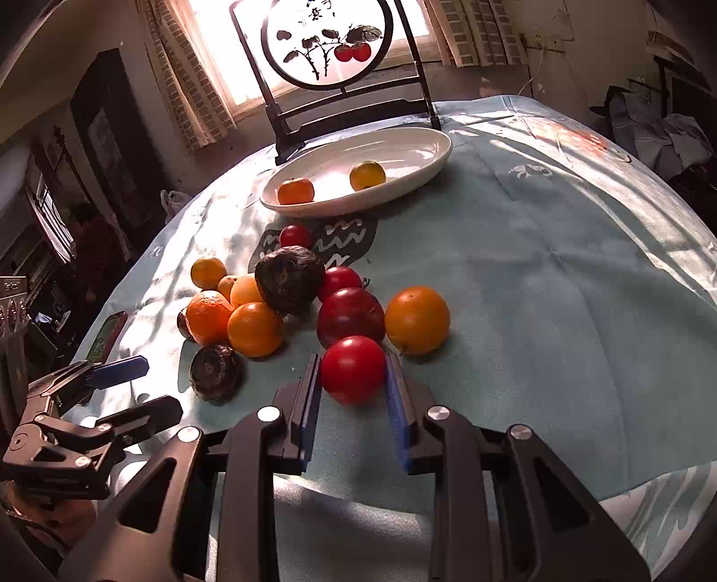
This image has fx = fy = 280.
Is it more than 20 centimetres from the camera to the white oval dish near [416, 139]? yep
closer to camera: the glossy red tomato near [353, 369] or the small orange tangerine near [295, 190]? the glossy red tomato
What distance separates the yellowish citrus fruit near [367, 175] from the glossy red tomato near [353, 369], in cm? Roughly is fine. 22 centimetres
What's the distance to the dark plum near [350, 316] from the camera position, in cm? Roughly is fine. 15 centimetres
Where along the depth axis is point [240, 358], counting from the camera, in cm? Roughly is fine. 19 centimetres
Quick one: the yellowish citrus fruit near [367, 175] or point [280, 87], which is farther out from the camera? point [280, 87]
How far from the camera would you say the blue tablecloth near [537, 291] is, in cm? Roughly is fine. 15 centimetres
